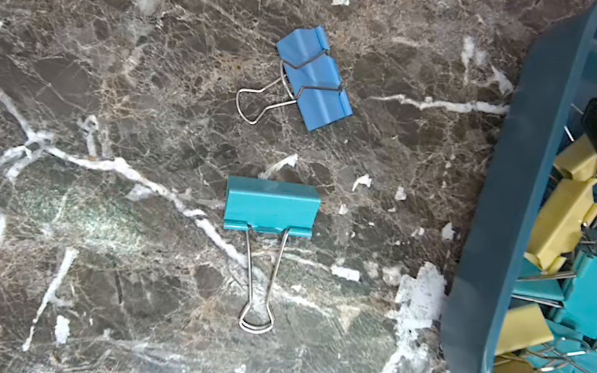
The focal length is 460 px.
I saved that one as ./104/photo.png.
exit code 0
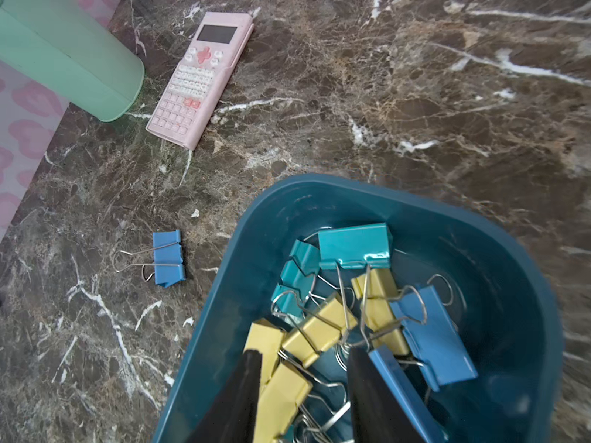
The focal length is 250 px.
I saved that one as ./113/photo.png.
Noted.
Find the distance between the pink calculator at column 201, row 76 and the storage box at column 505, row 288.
33.2 cm

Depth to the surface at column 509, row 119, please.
17.7 cm

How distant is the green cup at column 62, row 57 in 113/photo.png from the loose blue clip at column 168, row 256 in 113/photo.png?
25.6 cm

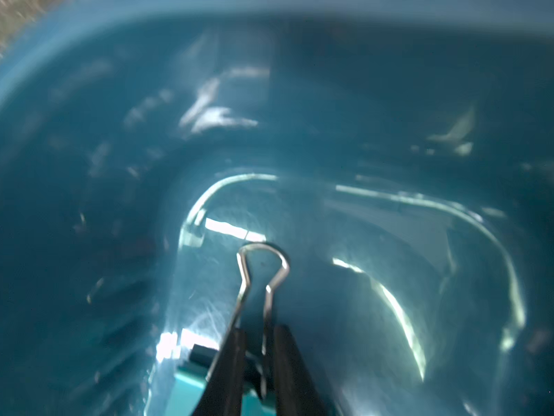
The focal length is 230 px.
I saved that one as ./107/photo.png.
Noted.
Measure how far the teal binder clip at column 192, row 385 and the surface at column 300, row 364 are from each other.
5.4 cm

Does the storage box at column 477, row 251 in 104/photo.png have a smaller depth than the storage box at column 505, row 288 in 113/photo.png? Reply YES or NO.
NO

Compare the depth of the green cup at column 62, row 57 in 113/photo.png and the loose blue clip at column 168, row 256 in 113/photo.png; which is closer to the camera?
The loose blue clip

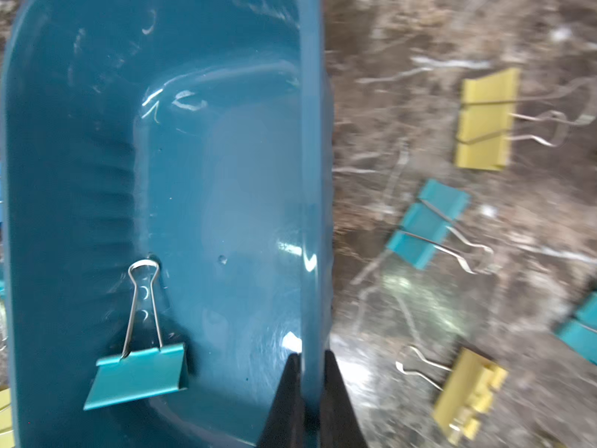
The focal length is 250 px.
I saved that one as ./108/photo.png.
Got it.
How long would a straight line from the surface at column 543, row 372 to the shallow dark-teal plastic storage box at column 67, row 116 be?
32.2 cm

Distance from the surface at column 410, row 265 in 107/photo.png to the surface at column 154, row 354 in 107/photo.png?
11.3 cm

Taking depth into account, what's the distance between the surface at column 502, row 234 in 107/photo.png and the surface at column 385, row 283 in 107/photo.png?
4.2 cm

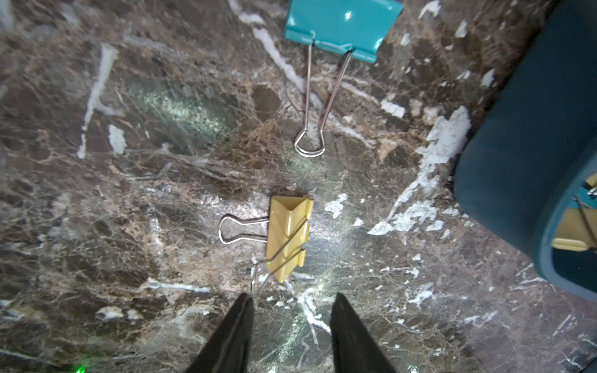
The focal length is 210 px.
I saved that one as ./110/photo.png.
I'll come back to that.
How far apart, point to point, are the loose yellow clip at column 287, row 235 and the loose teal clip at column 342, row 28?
10.6 cm

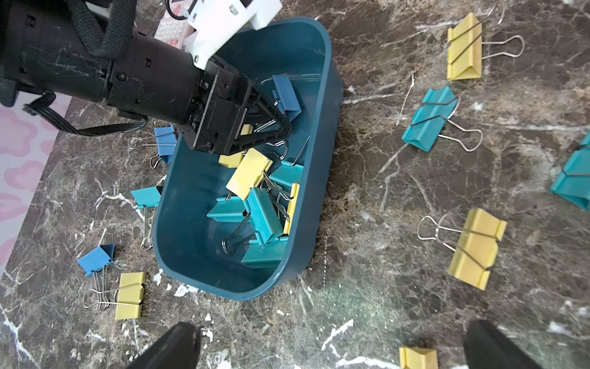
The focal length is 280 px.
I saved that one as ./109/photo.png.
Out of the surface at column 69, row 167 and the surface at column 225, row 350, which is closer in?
The surface at column 225, row 350

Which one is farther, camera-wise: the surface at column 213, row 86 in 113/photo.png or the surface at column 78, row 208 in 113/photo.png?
The surface at column 78, row 208 in 113/photo.png

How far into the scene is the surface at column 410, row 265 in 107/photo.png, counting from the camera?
9.3 cm

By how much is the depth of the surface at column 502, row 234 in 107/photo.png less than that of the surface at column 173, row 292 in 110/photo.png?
5.9 cm

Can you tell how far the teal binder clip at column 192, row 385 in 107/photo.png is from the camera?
9.5 cm

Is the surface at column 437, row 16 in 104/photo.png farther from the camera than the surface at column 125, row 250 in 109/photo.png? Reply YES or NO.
NO

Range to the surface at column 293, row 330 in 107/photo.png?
9.7 cm

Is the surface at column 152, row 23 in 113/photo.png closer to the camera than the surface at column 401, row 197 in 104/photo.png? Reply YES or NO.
NO

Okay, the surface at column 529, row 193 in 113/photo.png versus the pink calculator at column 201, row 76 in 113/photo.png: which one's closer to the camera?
The surface at column 529, row 193 in 113/photo.png

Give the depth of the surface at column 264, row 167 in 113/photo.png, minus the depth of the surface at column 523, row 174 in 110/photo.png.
13.7 cm

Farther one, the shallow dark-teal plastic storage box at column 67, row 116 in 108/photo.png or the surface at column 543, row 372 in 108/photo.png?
The surface at column 543, row 372 in 108/photo.png

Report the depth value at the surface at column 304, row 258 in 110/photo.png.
15.0 cm

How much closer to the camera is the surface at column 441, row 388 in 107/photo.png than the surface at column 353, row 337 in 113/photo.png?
8.6 cm

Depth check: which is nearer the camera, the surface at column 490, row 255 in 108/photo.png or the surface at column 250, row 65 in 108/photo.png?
The surface at column 250, row 65 in 108/photo.png

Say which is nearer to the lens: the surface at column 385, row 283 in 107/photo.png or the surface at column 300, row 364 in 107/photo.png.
The surface at column 300, row 364 in 107/photo.png

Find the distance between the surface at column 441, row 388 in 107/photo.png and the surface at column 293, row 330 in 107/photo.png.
5.8 cm

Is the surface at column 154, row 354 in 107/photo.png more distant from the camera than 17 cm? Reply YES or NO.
NO

